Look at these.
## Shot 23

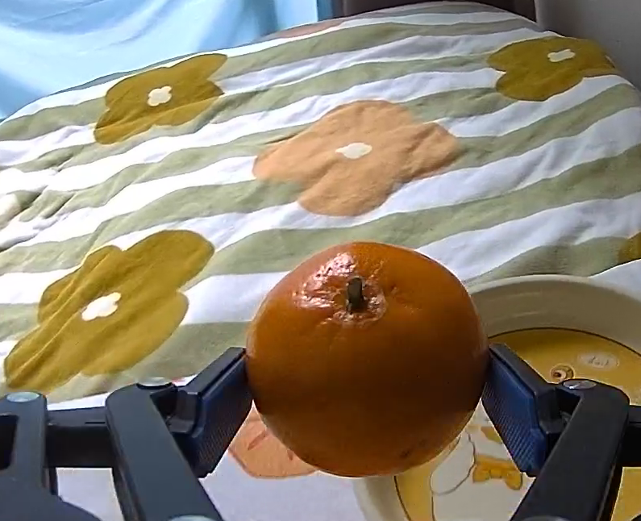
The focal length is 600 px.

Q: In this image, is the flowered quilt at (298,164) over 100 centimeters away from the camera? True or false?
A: False
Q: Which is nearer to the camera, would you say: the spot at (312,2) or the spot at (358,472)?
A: spot at (358,472)
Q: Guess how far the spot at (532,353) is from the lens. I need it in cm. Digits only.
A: 32.8
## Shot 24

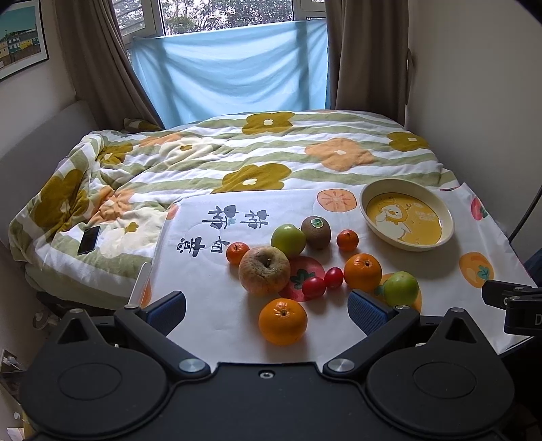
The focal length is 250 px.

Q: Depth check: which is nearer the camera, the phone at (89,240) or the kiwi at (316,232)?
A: kiwi
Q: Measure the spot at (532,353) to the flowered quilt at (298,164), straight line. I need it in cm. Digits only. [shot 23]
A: 57.8
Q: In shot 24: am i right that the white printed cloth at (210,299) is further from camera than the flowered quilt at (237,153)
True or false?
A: False
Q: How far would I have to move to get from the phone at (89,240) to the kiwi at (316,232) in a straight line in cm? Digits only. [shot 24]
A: 80.4
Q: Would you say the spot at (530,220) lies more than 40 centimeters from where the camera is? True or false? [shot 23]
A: True
